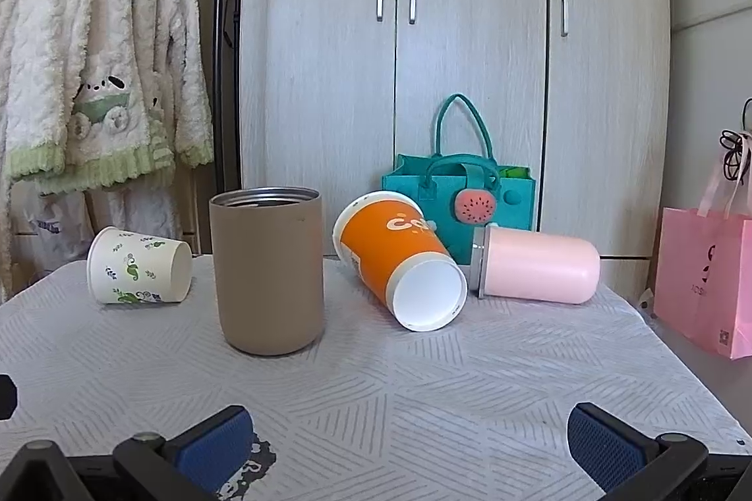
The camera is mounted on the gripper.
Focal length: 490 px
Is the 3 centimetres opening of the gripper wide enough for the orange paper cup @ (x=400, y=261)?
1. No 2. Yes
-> 1.
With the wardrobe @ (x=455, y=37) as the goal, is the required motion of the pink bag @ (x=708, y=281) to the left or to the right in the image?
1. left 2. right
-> 1.
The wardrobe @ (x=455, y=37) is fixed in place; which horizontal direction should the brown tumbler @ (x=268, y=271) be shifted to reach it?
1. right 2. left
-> 1.
